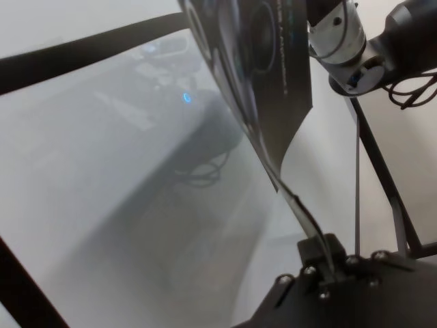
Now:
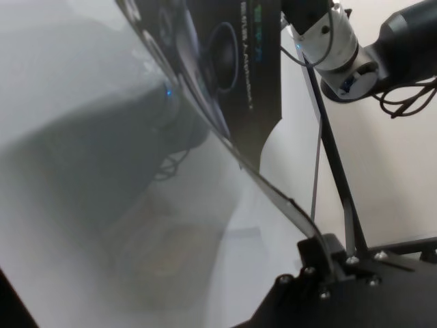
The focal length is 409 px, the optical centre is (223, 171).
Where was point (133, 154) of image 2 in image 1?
[173, 191]
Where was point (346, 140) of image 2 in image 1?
[387, 136]
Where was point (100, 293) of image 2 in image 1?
out of view
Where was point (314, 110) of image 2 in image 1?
[350, 110]
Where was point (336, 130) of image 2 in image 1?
[375, 127]
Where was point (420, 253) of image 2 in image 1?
out of view
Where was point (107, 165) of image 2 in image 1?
[151, 205]
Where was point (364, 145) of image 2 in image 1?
[407, 140]
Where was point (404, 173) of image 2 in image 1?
out of view
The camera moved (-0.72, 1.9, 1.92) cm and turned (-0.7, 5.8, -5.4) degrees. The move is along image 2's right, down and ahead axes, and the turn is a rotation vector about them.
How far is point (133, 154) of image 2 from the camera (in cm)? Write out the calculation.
Same point in image 1: (173, 191)
Lens distortion: small
Without the rotation = (173, 191) rotated by (0.7, -5.8, 5.4) degrees = (129, 179)
Shift in y = 179 - 154 = 25 px
Pixels from centre = 179 - 171 = 8 px
Depth = (focal length * move down - pixels from centre * move ahead) / shift = (409 * 1.9 - 8 * 1.92) / 25 = (777.1 - 15.36) / 25 = 761.74 / 25 = 30.5 cm
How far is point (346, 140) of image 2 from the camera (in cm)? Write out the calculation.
Same point in image 1: (387, 136)
Lens distortion: small
Without the rotation = (387, 136) rotated by (0.7, -5.8, 5.4) degrees = (344, 145)
Shift in y = 145 - 140 = 5 px, too small to triangulate
Depth ~ 153.4 cm
